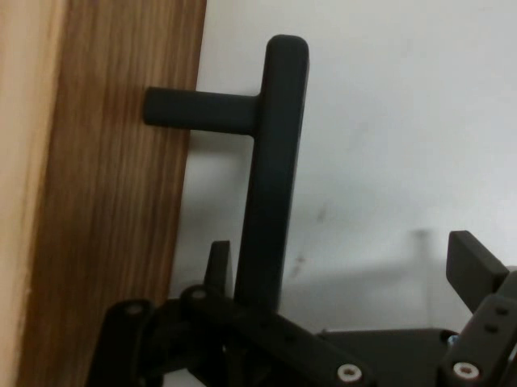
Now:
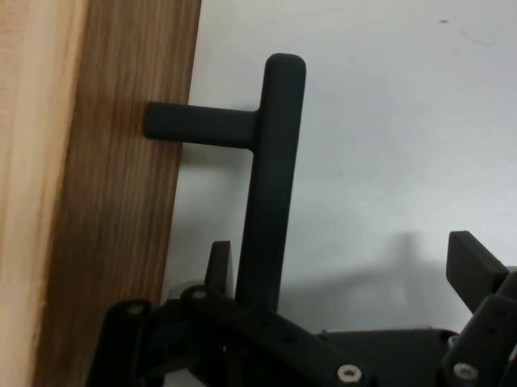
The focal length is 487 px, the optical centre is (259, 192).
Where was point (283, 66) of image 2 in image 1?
moved
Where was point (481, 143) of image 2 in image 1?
out of view
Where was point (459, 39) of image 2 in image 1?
out of view
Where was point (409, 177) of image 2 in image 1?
out of view
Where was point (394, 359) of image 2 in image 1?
on the gripper
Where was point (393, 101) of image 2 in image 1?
out of view
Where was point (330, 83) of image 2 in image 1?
out of view
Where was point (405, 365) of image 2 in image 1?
on the gripper
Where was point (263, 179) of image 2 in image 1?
moved
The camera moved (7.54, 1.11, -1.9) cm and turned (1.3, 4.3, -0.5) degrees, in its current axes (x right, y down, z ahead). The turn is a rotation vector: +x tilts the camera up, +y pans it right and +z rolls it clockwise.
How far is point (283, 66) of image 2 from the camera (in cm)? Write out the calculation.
Same point in image 1: it moved, so can't triangulate
Estimated depth ≈ 16.9 cm
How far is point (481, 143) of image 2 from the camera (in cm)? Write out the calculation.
Same point in image 1: out of view, so can't triangulate
Estimated depth ≈ 21.9 cm
